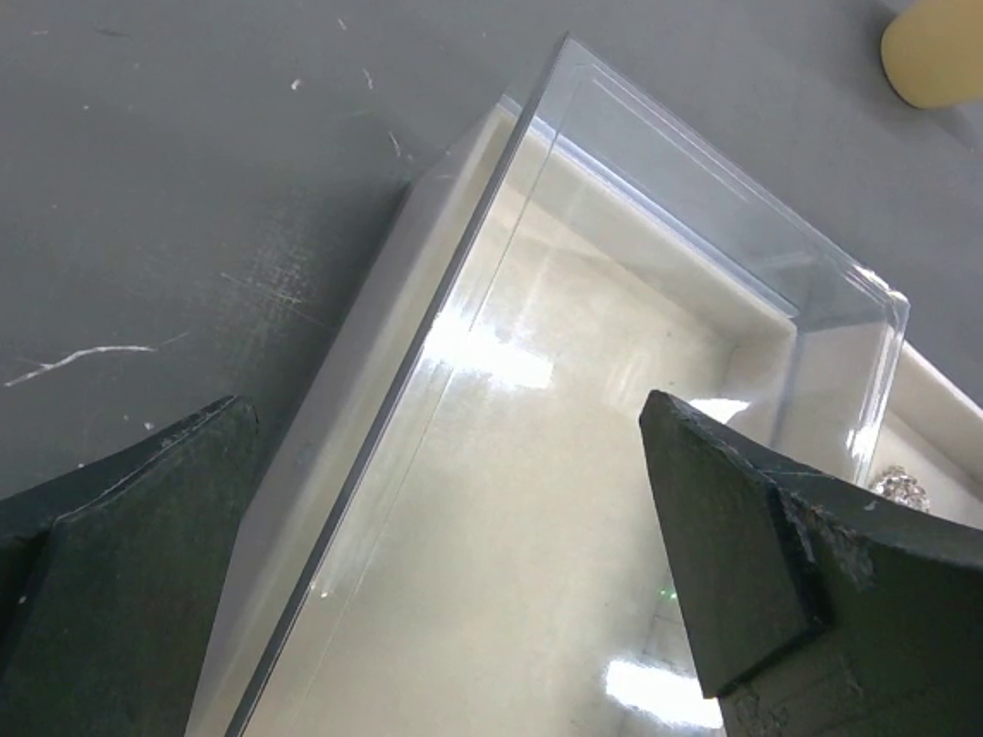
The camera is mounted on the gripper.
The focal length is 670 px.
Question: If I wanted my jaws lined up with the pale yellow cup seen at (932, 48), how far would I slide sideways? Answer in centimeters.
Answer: 27.6 cm to the right, roughly.

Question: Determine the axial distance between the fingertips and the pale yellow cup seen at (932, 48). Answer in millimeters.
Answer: 286 mm ahead.

